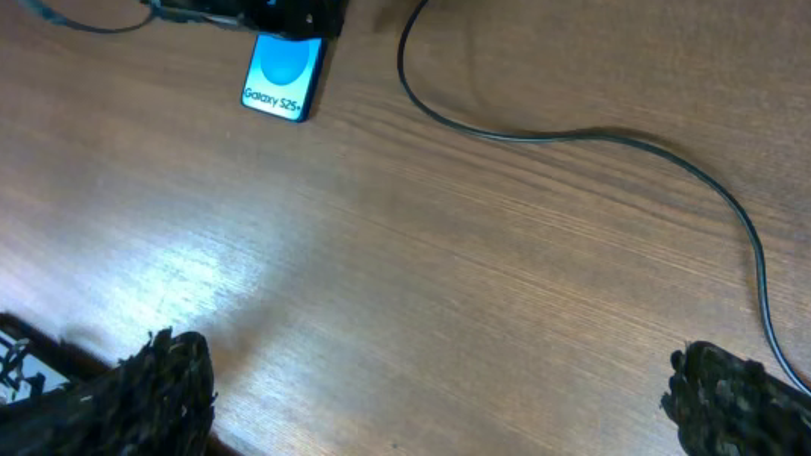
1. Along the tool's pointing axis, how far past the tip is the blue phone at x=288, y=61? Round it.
approximately 37 centimeters
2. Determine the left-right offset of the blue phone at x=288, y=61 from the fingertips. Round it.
left: 15 centimeters
